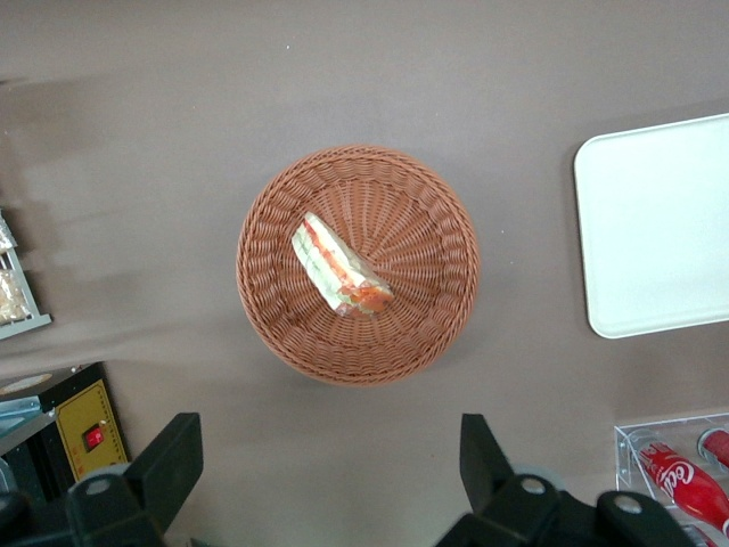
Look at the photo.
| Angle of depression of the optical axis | 82 degrees |
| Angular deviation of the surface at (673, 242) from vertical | 89 degrees |
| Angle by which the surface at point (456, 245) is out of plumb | 35 degrees |
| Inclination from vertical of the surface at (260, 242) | 32 degrees |
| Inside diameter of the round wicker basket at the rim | 27.5 centimeters |
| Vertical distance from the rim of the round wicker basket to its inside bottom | 4.3 centimeters |
